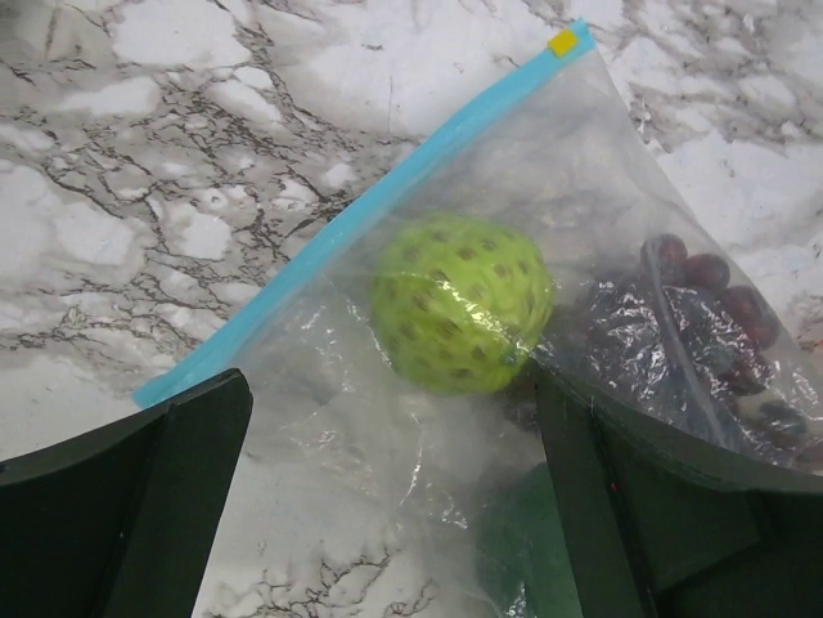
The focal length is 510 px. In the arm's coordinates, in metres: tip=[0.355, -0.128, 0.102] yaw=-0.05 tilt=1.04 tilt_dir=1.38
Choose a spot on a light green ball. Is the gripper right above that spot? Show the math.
Light green ball: pixel (464, 286)
Spot straight below the gripper: (354, 384)
Offset right in the image ≈ 0.028 m
Offset up in the image ≈ 0.031 m
Image right, in the arm's axes = (cos(yaw), sin(yaw)) = (cos(-0.05), sin(-0.05)) = (0.999, -0.050)
Image up, in the arm's axes = (-sin(yaw), cos(yaw)) = (0.050, 0.999)
Move = offset right * image right + offset up * image up = 0.028 * (0.999, -0.050) + 0.031 * (0.050, 0.999) = (0.030, 0.030) m
Target = tip + move = (0.355, -0.128) + (0.030, 0.030) = (0.385, -0.098) m
Distance to move = sqrt(0.030^2 + 0.030^2) = 0.042 m
Lined up (within 0.02 m)? 0.042 >= 0.02, so no
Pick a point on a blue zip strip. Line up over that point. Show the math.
Blue zip strip: pixel (215, 354)
Spot straight below the gripper: (354, 384)
Offset right in the image ≈ -0.056 m
Offset up in the image ≈ 0.010 m
Image right, in the arm's axes = (cos(yaw), sin(yaw)) = (cos(-0.05), sin(-0.05)) = (0.999, -0.050)
Image up, in the arm's axes = (-sin(yaw), cos(yaw)) = (0.050, 0.999)
Move = offset right * image right + offset up * image up = -0.056 * (0.999, -0.050) + 0.010 * (0.050, 0.999) = (-0.055, 0.013) m
Target = tip + move = (0.355, -0.128) + (-0.055, 0.013) = (0.300, -0.115) m
Distance to move = sqrt((-0.055)^2 + 0.013^2) = 0.057 m
Already lined up (within 0.02 m)? 0.057 >= 0.02, so no
